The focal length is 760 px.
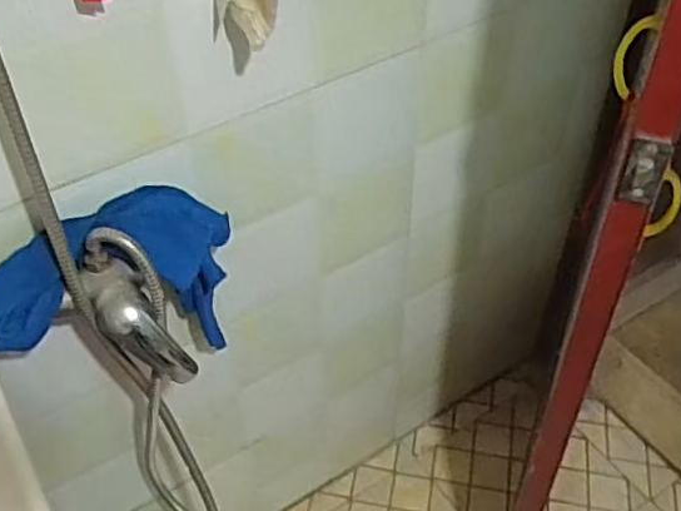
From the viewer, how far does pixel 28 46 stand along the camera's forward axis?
1.928 ft

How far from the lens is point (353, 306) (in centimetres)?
114.4

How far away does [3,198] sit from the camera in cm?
68.6

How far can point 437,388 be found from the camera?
1436mm

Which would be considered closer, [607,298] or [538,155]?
[607,298]

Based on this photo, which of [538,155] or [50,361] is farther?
[538,155]

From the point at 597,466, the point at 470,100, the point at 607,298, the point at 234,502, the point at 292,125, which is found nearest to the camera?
the point at 607,298

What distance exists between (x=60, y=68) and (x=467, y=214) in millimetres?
691

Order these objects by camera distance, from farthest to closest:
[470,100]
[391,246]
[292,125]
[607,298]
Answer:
1. [391,246]
2. [470,100]
3. [292,125]
4. [607,298]

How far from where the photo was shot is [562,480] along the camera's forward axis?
4.576 feet

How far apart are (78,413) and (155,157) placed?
1.178 feet

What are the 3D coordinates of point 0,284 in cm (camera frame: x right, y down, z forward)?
(-31.5, 2.7, 68.8)

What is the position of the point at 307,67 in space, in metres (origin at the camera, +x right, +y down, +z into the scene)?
(-0.035, -0.198, 0.798)

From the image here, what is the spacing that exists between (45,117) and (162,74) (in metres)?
0.123

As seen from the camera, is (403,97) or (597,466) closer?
(403,97)

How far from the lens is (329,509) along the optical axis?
1368 millimetres

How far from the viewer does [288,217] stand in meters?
0.921

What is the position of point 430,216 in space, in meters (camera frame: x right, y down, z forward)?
(0.129, -0.057, 1.102)

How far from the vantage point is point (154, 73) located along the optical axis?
0.701 meters

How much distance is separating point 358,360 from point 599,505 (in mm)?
517

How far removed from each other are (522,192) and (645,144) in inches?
25.10

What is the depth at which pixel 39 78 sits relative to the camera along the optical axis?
61.2 cm

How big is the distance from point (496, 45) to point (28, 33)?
576 mm
